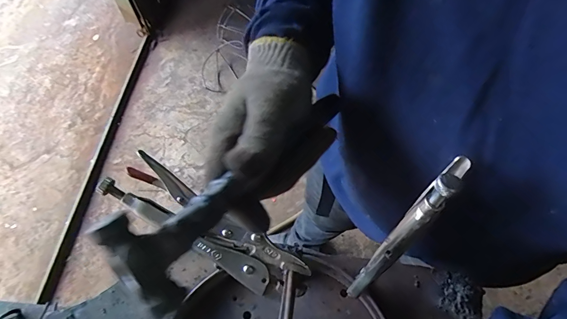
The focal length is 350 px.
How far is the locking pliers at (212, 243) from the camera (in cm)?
29.0
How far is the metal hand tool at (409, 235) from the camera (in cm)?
25.6
